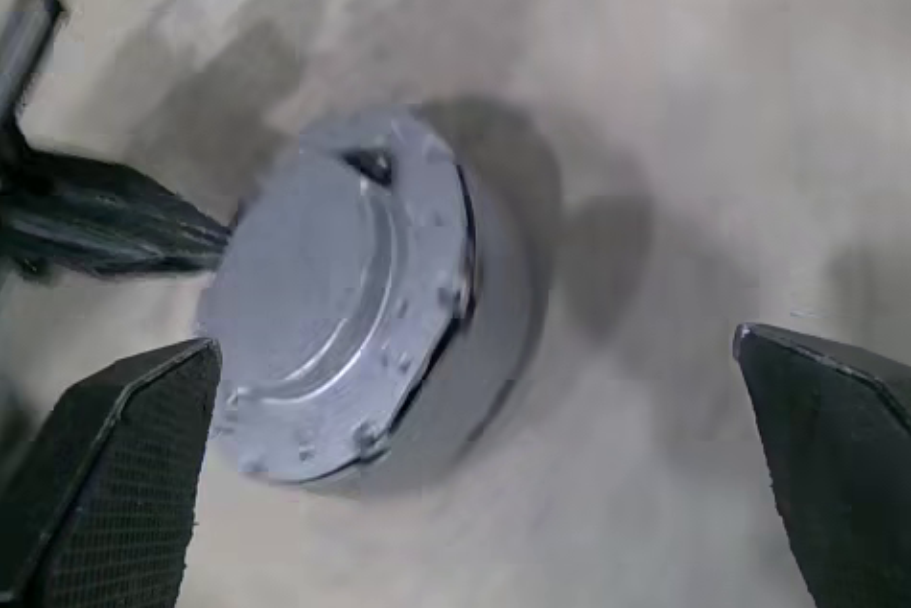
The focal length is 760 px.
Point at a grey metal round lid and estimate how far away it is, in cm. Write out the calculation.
Location: (338, 288)
Edge pixels: (239, 468), (426, 127)
Apparent size = √((426 - 239)² + (468 - 127)²) = 389 px
Actual size ≈ 8.5 cm
Depth = focal length · actual size / apparent size = 760 · 8.5 / 389 = 16.6 cm
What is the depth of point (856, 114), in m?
0.146
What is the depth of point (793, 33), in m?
0.159
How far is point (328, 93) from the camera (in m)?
0.262
